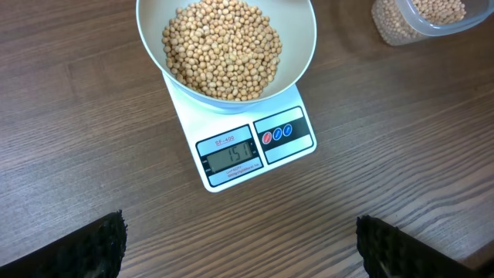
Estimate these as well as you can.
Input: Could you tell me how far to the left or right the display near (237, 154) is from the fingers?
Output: Left by 1.2 cm
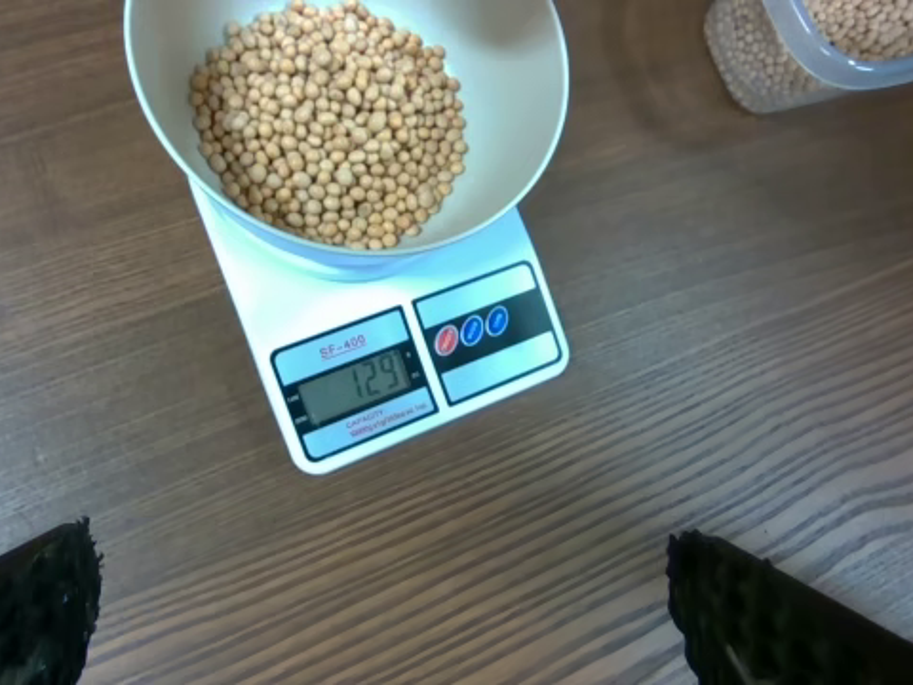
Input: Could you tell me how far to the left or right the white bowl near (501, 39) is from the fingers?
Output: Right by 4.5 cm
